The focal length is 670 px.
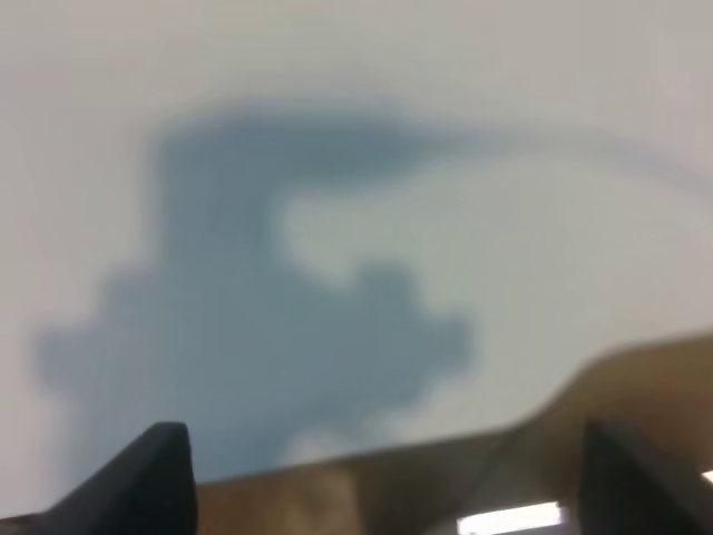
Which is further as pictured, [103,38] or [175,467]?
[103,38]

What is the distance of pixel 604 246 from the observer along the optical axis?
0.328 metres

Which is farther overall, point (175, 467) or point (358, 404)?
point (358, 404)

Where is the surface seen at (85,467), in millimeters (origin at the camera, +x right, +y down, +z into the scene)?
(-121, 86, 299)

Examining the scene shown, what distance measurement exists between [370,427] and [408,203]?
10.5 centimetres

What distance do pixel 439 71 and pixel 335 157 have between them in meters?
0.063

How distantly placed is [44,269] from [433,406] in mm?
185

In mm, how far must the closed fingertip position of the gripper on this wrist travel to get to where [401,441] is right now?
196

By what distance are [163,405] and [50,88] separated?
148mm

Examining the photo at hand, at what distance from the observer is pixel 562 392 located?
1.055ft

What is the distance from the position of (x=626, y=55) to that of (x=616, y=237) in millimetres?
86

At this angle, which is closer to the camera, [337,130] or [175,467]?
[175,467]

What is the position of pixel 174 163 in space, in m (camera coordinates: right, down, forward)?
(-0.085, -0.049, 0.305)

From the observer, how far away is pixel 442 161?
1.043 ft

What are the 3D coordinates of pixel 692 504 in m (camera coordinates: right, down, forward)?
(0.041, 0.029, 0.085)

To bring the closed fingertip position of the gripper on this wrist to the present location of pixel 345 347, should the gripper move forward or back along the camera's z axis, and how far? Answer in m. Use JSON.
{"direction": "forward", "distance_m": 0.187}

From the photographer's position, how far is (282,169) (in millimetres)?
311

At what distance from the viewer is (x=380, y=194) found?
31.4cm

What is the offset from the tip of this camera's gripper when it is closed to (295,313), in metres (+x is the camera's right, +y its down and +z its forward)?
(-0.034, -0.011, 0.184)

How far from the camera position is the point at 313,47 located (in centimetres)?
31.2

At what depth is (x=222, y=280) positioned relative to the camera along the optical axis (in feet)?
1.002

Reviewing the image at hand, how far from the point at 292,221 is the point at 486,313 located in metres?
0.101

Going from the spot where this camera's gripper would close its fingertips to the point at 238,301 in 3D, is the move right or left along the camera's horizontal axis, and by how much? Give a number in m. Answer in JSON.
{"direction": "left", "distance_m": 0.059}

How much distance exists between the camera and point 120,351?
30.1 cm

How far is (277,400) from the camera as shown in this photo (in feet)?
1.007
